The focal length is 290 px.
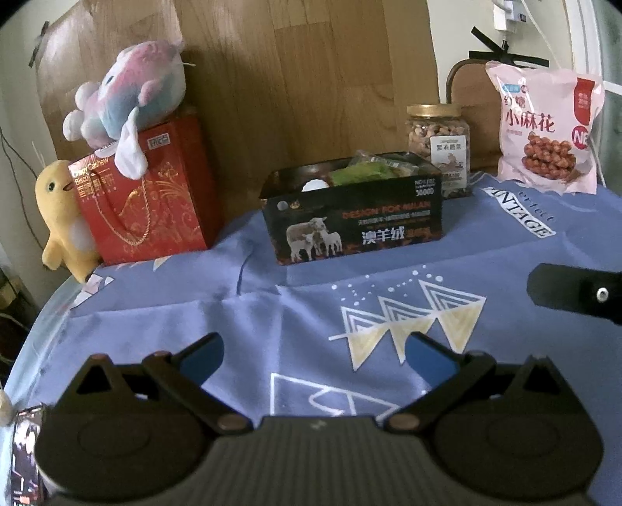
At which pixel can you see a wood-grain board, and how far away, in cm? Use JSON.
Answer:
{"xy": [292, 78], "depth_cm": 38.4}

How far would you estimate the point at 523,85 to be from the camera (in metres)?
0.319

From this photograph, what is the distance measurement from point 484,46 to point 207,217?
1.913ft

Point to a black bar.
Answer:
[579,292]

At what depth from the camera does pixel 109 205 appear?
13.58 inches

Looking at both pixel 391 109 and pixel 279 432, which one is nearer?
pixel 279 432

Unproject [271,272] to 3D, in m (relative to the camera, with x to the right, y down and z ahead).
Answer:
(-0.052, 0.006, 0.322)

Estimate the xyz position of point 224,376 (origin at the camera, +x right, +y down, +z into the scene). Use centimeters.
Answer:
(-7.7, 8.9, 21.5)

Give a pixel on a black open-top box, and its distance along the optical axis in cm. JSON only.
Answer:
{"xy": [352, 219], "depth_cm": 30.7}

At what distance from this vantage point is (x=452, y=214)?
370mm

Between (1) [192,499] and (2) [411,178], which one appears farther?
(2) [411,178]

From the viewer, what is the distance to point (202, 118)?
40.5 cm

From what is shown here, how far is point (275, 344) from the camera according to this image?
238 mm

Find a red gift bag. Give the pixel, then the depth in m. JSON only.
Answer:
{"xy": [143, 202], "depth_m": 0.351}

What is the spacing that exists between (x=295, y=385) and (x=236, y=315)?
0.336ft

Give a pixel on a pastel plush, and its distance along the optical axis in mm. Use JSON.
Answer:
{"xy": [128, 101], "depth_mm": 253}

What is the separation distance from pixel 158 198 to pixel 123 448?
384 millimetres

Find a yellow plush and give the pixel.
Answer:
(64,217)

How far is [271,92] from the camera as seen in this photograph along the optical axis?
395mm

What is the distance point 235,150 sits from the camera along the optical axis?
1.460 ft

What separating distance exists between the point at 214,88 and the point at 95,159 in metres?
0.217

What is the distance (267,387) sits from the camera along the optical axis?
20.5cm
